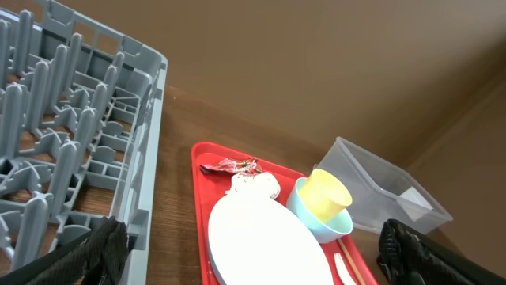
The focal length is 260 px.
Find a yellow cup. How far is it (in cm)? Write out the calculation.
Pixel: (326, 196)
Endpoints: (308, 179), (340, 211)
Apparent span = sqrt((340 - 308)**2 + (211 - 179)**2) = 45 px
Physical span ~ 6.7 cm
Distance = focal length * physical span / apparent span = 260 * 6.7 / 45 = 38.7 cm
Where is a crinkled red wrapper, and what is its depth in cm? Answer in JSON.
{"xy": [234, 166], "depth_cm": 43.9}
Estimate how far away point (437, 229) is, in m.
0.823
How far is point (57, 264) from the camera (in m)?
0.064
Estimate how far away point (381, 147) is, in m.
0.893
